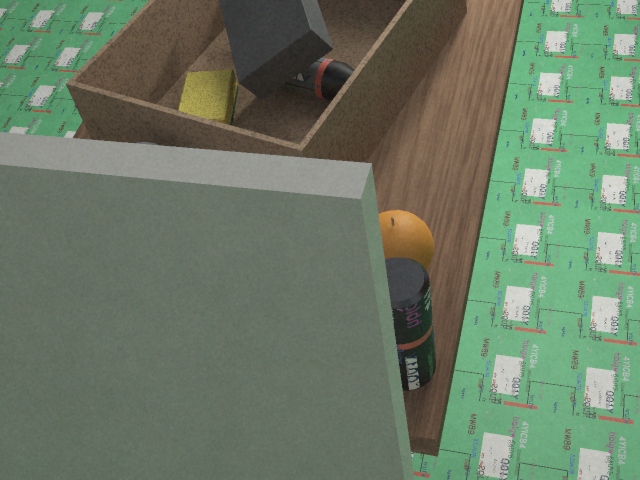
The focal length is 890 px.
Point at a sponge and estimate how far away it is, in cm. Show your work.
Pixel: (210, 95)
Opposite edges: (183, 86), (236, 98)
Size in the image = sqrt((236 - 183)^2 + (98 - 86)^2) = 54 px
Physical size: about 6.5 cm
Distance from the camera = focal length * physical size / size in the image = 890 * 6.5 / 54 = 107.1 cm
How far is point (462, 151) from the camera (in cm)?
98.6
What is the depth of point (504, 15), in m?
1.13
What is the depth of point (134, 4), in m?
2.56
